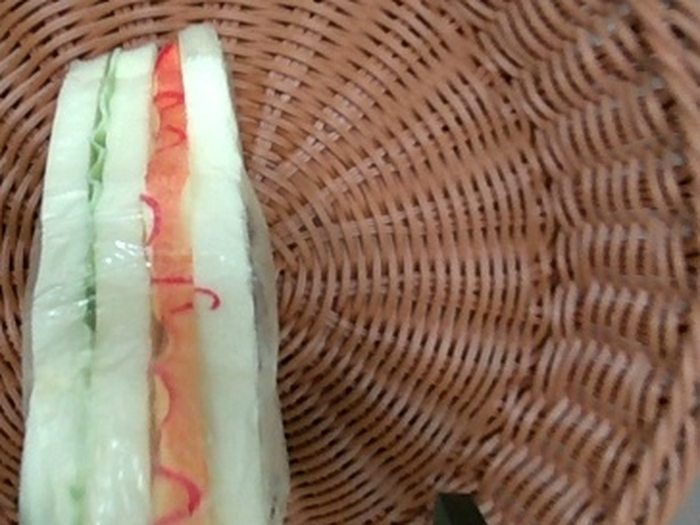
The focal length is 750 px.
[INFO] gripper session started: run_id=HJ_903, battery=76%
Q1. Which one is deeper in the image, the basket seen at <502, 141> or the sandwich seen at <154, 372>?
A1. basket

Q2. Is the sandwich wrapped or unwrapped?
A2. The sandwich is wrapped in clear plastic.

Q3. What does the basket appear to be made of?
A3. Brown wicker or wicker-like strands

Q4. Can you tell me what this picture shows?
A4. A sandwich in clear wrapping, with white bread and green and orange-red layers, lies on the left side of a brown woven basket.

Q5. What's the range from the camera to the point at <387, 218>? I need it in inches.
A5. 9.5

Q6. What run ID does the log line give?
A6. The run ID in the log line is HJ_903.

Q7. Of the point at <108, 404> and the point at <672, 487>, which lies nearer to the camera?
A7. point at <108, 404>

